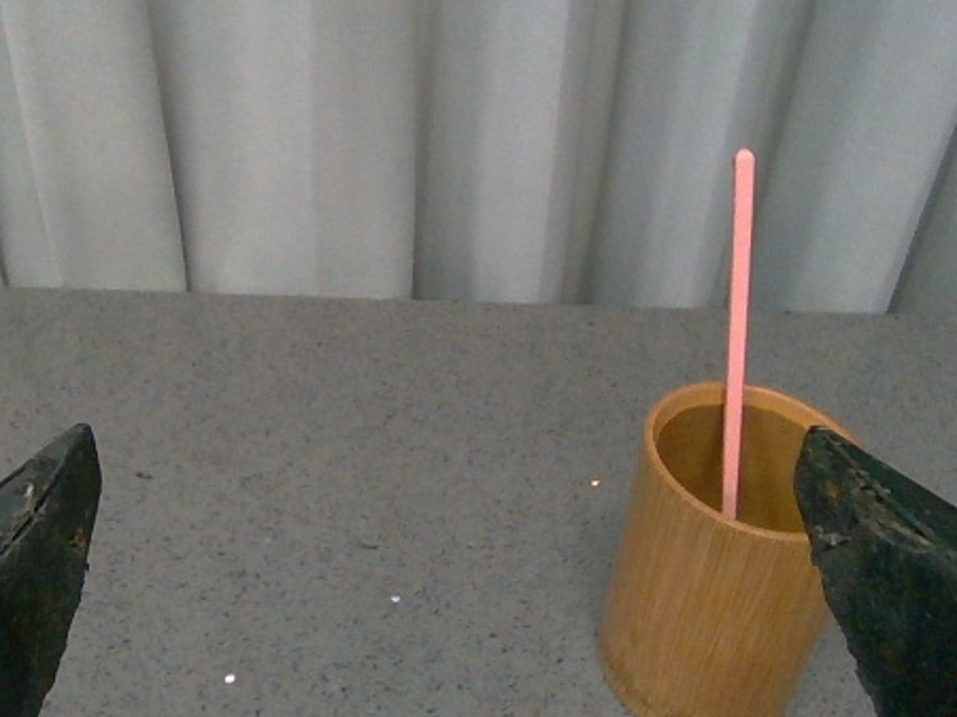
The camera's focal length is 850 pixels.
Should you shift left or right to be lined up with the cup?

right

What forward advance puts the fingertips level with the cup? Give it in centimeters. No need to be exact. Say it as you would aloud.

twelve centimetres

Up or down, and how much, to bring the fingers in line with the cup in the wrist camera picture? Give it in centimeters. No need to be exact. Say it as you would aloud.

twenty centimetres down

